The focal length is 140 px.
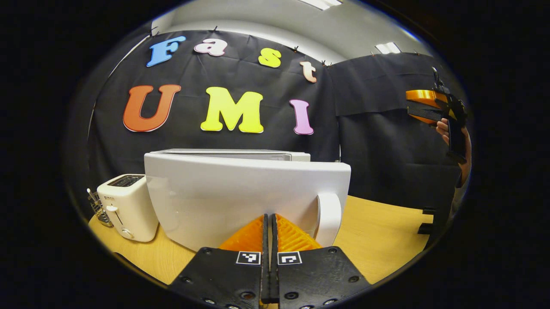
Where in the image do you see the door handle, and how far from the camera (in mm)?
(328, 218), 109 mm

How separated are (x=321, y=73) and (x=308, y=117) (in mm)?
650

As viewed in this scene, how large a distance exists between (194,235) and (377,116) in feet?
4.169

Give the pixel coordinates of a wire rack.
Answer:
[98, 210]

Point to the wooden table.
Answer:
[382, 231]

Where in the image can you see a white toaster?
[126,206]

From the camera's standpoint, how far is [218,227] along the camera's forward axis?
131 mm

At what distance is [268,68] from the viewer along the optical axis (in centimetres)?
77.8

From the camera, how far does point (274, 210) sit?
5.24 inches

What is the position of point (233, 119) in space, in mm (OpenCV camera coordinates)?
(-202, -213, 665)

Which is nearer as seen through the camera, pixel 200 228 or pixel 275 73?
pixel 200 228

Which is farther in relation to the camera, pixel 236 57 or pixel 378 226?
pixel 236 57

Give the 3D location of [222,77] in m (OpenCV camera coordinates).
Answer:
(-0.287, -0.506, 0.624)

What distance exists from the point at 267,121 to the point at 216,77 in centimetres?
42.4

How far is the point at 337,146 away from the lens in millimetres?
1051

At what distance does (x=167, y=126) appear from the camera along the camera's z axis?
0.483 meters

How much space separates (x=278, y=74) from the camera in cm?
81.5

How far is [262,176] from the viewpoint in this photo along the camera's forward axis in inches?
5.15

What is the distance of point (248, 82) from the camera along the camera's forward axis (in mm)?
707

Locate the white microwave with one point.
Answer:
(232, 154)

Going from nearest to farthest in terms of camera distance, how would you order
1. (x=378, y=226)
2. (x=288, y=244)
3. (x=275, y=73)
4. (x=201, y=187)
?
1. (x=288, y=244)
2. (x=201, y=187)
3. (x=378, y=226)
4. (x=275, y=73)

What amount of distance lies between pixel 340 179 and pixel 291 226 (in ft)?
0.249
